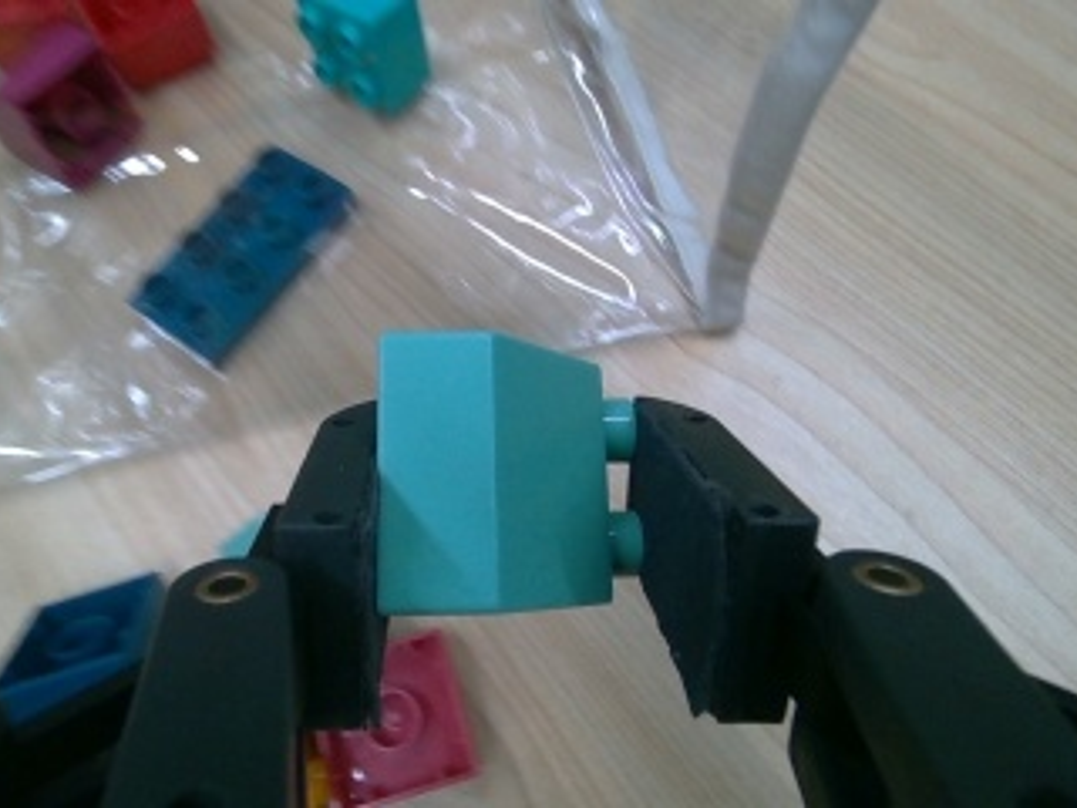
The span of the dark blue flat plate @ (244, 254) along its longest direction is 0.06 m.
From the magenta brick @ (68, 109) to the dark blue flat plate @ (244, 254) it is 0.07 m.
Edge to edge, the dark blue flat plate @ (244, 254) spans 0.03 m.
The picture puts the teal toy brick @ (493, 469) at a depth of 0.08 m.
